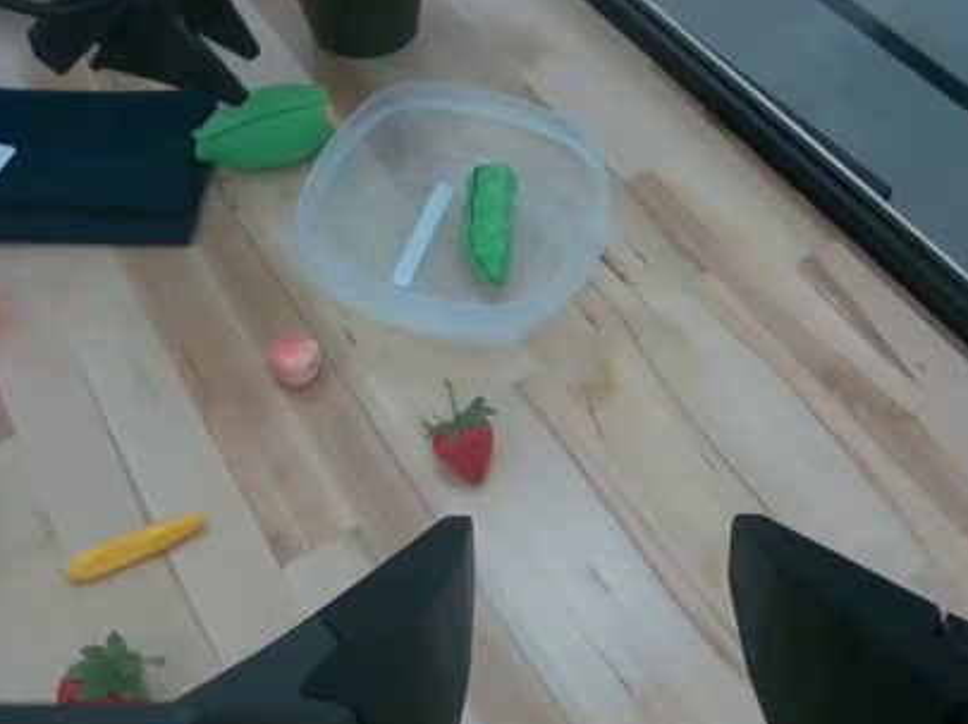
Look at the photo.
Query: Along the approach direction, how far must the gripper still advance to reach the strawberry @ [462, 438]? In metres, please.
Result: Approximately 0.272 metres.
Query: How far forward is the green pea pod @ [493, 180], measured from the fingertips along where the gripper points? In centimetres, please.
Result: Something like 40.0 centimetres.
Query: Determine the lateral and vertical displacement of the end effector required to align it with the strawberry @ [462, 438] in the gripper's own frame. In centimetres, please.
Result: Move the gripper 4.6 centimetres to the left and 9.8 centimetres down.
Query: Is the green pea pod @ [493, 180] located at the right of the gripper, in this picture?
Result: No.
